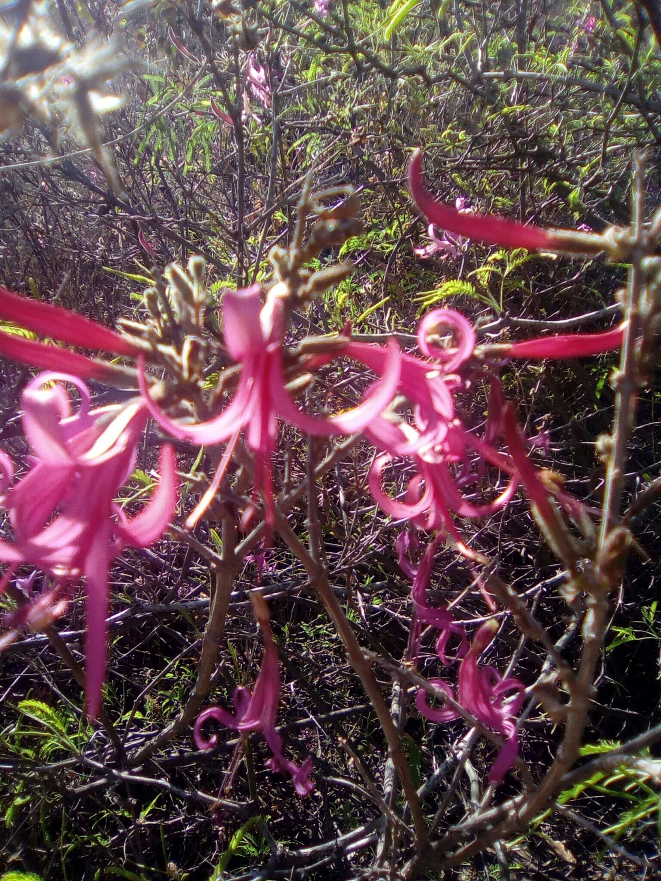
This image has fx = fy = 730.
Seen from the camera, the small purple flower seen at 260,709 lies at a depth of 0.164 meters.
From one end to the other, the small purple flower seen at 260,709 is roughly 0.046 meters.
